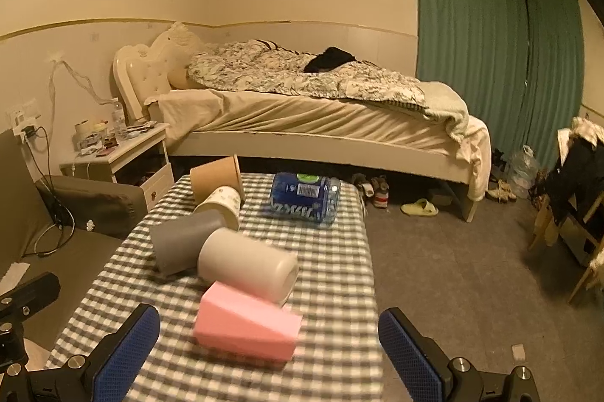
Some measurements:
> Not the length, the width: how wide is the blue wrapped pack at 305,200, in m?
Around 0.069 meters across.
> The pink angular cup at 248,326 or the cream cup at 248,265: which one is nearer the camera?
The pink angular cup, it seems.
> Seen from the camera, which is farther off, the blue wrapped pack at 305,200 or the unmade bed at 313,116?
I'd go with the unmade bed.
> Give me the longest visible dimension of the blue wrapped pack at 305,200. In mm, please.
111 millimeters end to end.
